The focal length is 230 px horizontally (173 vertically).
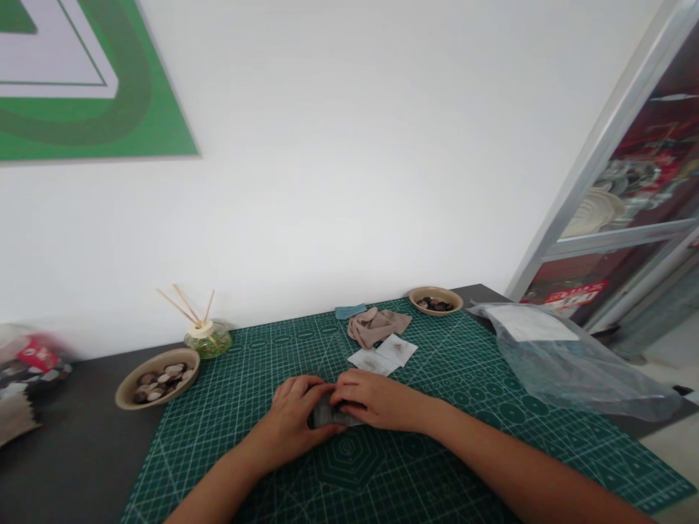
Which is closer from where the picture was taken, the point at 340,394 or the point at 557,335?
the point at 340,394

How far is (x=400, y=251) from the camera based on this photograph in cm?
136.0

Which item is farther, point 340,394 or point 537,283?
point 537,283

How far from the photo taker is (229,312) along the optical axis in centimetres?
45.9

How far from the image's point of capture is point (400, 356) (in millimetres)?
416

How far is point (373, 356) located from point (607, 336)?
1.65m

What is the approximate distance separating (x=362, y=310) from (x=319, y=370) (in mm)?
200

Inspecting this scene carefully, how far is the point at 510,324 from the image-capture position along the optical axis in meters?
0.44

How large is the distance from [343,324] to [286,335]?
0.12 meters

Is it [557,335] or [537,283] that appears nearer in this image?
[557,335]

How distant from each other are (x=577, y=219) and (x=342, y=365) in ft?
2.72

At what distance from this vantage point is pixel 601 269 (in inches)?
45.94

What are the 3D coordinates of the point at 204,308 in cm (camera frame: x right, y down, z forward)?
(-26.8, 11.5, 41.1)

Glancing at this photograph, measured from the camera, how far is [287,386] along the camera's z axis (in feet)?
1.09

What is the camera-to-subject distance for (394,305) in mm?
564

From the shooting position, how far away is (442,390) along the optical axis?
356mm

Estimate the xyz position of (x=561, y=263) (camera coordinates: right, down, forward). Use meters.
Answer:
(1.189, 0.014, 1.310)

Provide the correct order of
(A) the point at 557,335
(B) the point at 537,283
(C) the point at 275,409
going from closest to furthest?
(C) the point at 275,409, (A) the point at 557,335, (B) the point at 537,283

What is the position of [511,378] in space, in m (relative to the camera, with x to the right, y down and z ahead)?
(0.260, 0.251, 0.372)

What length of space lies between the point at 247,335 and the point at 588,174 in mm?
843

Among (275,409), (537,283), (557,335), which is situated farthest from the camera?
(537,283)

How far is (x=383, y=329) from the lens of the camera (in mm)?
448

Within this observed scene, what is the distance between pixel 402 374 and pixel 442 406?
0.347 feet
